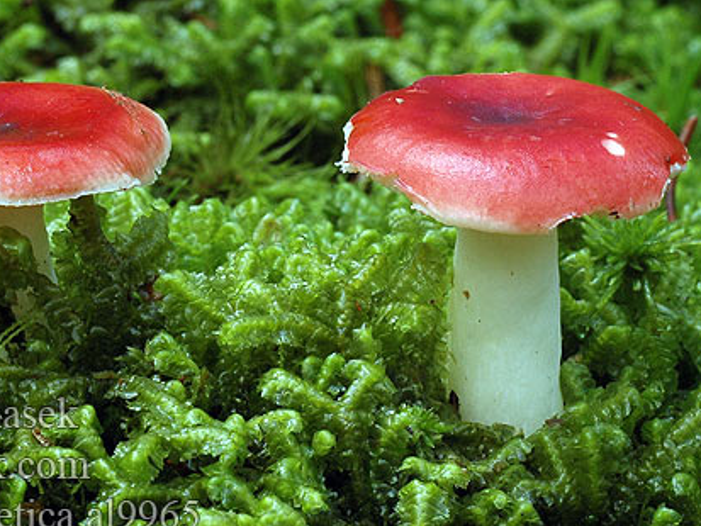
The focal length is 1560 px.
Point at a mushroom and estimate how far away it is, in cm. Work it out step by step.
Location: (510, 209)
Edge pixels: (506, 423), (513, 73)
Size in pixels = sqrt((513 - 506)^2 + (423 - 73)^2) = 350 px
Physical size ≈ 5.8 cm
Depth = focal length * physical size / size in pixels = 1560 * 5.8 / 350 = 25.9 cm
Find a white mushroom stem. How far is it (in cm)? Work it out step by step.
Location: (506, 328)
Edge pixels: (503, 233), (508, 423)
Size in pixels = sqrt((508 - 503)^2 + (423 - 233)^2) = 190 px
Physical size ≈ 3.3 cm
Depth = focal length * physical size / size in pixels = 1560 * 3.3 / 190 = 27.1 cm
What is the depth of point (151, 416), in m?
0.263
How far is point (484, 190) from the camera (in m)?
0.242
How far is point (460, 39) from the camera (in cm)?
46.1
